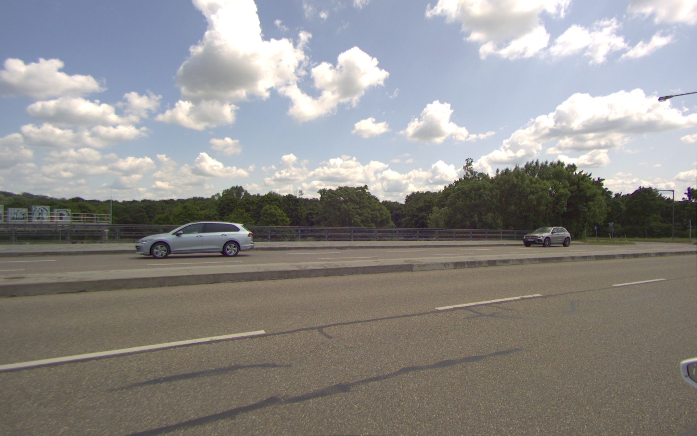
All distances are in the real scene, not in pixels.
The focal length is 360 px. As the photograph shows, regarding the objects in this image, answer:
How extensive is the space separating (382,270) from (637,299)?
5.29 m

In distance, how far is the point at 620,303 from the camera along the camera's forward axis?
635 centimetres

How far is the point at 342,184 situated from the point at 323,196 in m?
4.77

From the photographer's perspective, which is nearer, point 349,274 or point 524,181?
point 349,274

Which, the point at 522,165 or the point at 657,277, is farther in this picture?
the point at 522,165

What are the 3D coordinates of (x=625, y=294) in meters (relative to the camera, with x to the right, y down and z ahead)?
(5.60, 1.44, 7.30)

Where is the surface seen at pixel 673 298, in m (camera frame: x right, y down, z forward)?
(6.31, 1.47, 6.99)

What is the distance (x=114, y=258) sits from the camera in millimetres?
12386

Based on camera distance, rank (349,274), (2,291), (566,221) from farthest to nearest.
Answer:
(566,221) > (349,274) > (2,291)

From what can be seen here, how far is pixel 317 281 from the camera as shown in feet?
25.2

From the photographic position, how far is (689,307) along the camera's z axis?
6.21m

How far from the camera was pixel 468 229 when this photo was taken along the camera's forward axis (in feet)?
128

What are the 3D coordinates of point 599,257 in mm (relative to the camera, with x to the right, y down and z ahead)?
(10026, 1422, 14459)

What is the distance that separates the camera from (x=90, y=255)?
1360cm

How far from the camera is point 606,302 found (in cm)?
650

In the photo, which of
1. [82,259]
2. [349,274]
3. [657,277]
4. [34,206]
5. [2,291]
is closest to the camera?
[2,291]

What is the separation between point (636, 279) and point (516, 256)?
3.79 m

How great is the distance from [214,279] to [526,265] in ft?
29.6

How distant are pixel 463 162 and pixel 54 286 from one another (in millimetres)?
61691

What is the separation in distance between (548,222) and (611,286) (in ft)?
131

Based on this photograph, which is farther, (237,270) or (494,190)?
(494,190)

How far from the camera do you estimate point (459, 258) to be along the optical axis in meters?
11.4

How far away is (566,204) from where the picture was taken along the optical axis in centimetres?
4276
